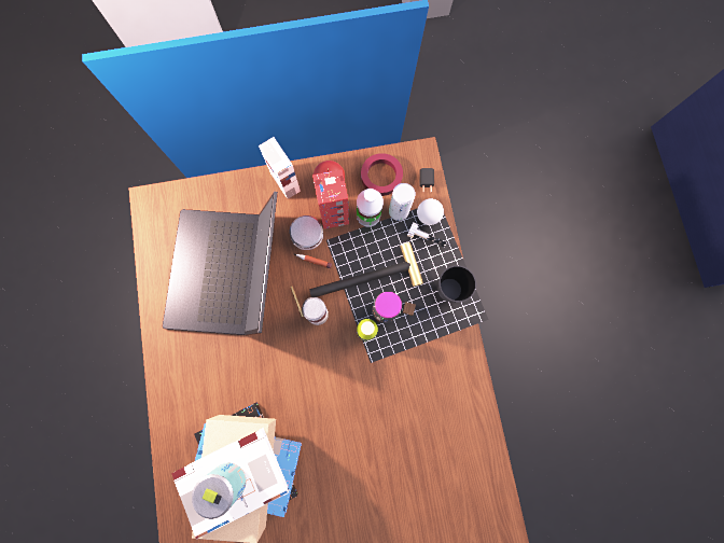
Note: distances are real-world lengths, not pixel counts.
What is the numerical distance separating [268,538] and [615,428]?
5.156ft

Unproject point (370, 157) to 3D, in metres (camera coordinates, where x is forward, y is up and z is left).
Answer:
(1.217, 0.301, -0.020)

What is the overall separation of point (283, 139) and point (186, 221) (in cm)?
60.3

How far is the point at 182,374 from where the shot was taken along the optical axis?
1.12 m

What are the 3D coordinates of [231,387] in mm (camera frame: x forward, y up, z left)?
(1117, -283, 322)

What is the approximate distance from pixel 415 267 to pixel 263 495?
61.4 centimetres

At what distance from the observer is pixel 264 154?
3.495 feet

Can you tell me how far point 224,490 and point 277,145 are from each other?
730mm

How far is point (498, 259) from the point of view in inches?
82.57

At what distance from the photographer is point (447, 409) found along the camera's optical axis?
1118 millimetres

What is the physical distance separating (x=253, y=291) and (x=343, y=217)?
0.928 feet

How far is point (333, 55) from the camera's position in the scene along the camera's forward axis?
4.114 ft

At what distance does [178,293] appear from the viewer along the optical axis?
1148 millimetres

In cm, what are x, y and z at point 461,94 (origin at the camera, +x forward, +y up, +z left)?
(225.6, 86.6, -48.4)

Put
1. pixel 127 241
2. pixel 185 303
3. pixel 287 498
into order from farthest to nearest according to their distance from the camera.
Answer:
pixel 127 241 > pixel 185 303 > pixel 287 498

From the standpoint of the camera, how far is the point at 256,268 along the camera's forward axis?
3.574 feet

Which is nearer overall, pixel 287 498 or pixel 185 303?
pixel 287 498

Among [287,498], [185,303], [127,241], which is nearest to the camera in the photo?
[287,498]

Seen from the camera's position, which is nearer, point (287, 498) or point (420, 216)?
point (287, 498)

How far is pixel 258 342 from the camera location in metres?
1.14

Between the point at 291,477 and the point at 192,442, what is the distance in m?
0.26

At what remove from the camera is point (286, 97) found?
1.40m

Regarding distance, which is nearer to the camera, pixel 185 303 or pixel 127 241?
pixel 185 303
